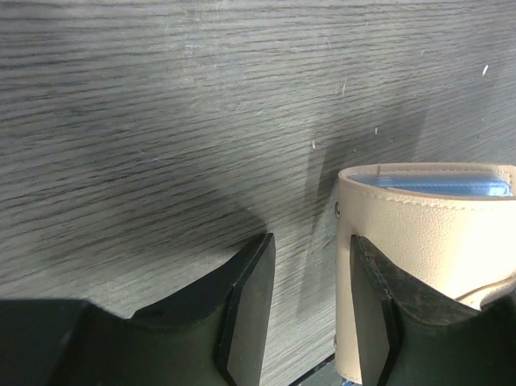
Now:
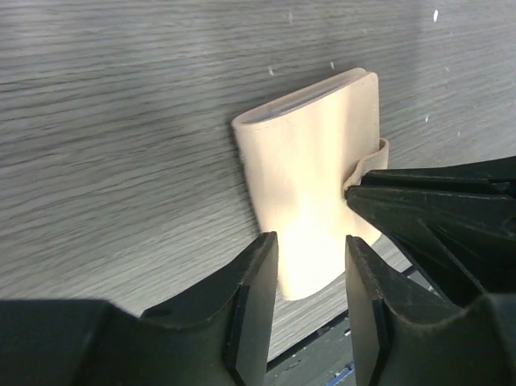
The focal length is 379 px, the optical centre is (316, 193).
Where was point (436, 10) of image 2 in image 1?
[487, 65]
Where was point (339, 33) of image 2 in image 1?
[389, 98]
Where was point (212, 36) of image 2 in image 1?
[258, 117]
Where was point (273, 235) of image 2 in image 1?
moved
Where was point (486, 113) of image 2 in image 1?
[508, 155]
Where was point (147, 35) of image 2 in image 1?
[187, 125]
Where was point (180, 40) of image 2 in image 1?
[223, 126]
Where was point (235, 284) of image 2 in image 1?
on the gripper
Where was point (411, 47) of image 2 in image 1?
[455, 104]
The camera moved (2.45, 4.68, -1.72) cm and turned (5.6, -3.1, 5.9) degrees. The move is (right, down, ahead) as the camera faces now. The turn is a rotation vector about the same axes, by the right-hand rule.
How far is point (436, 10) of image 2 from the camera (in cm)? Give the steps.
In image 1: (487, 65)
Lens distortion: small
With the camera's turn undone = (487, 65) rotated by (-5.6, 3.1, -5.9) degrees = (494, 85)
Disparity in y = 85 − 10 = 75 px
Pixels from centre = 85 − 193 = -108 px
Depth = (focal length × move down − pixels from centre × move ahead) ÷ disparity = (379 × 4.68 − (-108) × (-1.72)) ÷ 75 = (1773.72 − 185.76) ÷ 75 = 1587.96 ÷ 75 = 21.2 cm
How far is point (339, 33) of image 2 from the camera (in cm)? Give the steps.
In image 1: (389, 98)
Lens distortion: small
With the camera's turn undone = (389, 98) rotated by (-5.6, 3.1, -5.9) degrees = (401, 128)
Disparity in y = 128 − 33 = 95 px
Pixels from centre = 128 − 193 = -65 px
Depth = (focal length × move down − pixels from centre × move ahead) ÷ disparity = (379 × 4.68 − (-65) × (-1.72)) ÷ 95 = (1773.72 − 111.8) ÷ 95 = 1661.92 ÷ 95 = 17.5 cm
